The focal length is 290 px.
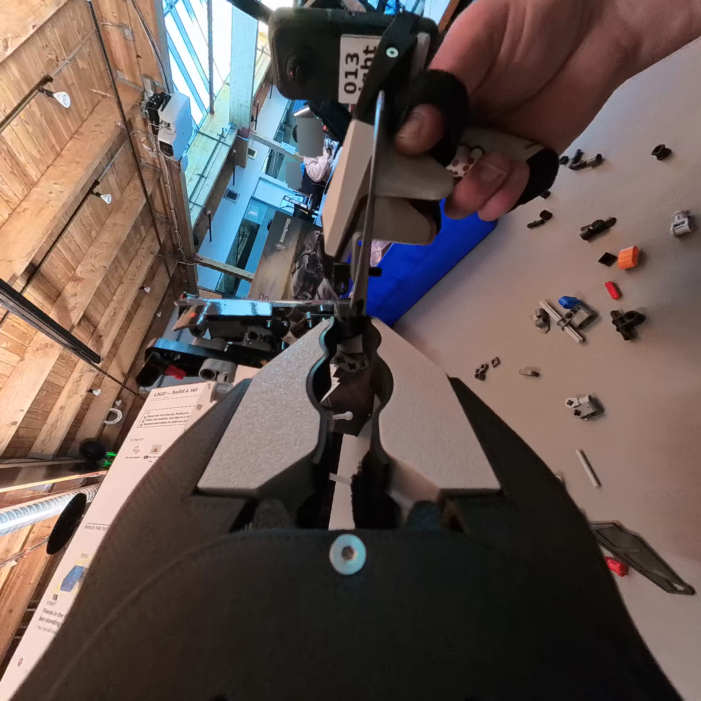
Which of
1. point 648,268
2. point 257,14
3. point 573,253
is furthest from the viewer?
point 257,14

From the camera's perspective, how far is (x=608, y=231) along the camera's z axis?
0.760 ft

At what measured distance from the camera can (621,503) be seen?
17.8 centimetres

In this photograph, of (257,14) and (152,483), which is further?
(257,14)

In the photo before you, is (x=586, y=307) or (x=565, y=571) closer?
(x=565, y=571)

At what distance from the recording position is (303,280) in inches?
22.66

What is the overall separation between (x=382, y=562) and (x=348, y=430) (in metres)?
0.52

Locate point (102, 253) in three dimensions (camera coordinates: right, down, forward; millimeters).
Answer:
(-3513, -1367, 4164)

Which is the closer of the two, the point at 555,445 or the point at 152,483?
the point at 152,483

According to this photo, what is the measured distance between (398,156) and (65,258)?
520.4cm

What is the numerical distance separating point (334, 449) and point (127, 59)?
5283 mm

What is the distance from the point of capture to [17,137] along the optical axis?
2.66 m

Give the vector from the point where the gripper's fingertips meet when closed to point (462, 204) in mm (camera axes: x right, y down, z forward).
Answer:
(69, -74, 29)

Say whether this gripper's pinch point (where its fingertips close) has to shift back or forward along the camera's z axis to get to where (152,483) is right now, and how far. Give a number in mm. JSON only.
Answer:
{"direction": "back", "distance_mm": 88}

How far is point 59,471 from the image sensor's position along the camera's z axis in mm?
4134

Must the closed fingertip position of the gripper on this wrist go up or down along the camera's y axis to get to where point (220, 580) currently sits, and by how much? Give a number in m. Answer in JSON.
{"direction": "down", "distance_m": 0.052}

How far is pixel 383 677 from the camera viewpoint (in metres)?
0.04

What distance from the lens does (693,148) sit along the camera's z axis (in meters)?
0.20

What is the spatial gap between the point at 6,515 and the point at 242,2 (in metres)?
4.49

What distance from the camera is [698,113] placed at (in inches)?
7.82

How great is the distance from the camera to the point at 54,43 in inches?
107.55

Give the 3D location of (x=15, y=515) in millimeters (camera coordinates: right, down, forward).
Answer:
(-3388, 1671, 2974)

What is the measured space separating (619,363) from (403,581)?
23.3 centimetres

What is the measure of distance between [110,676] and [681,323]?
0.898ft

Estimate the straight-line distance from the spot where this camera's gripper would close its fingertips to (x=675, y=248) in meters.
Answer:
0.22

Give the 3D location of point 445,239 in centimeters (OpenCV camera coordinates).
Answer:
(12.0, -14.1, 37.3)

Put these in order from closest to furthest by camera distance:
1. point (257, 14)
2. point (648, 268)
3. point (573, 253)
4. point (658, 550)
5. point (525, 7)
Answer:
point (525, 7)
point (658, 550)
point (648, 268)
point (573, 253)
point (257, 14)
